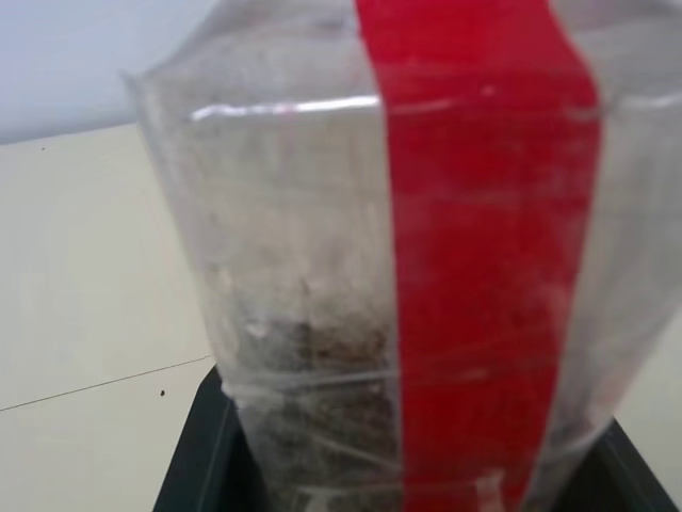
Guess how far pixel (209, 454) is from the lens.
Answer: 2.4 inches or so.
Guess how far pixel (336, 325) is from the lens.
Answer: 5.7 inches or so.
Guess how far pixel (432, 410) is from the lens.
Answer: 2.7 inches or so.
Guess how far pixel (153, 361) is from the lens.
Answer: 7.3 inches or so.
